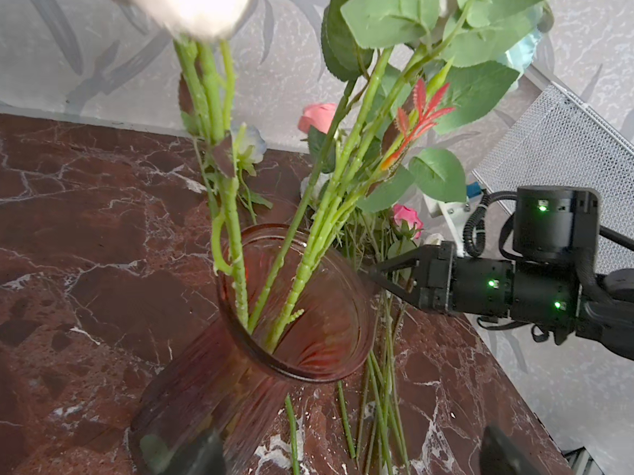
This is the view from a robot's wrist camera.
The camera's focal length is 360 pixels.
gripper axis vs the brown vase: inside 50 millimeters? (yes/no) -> No.
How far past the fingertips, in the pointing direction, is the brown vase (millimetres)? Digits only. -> 99
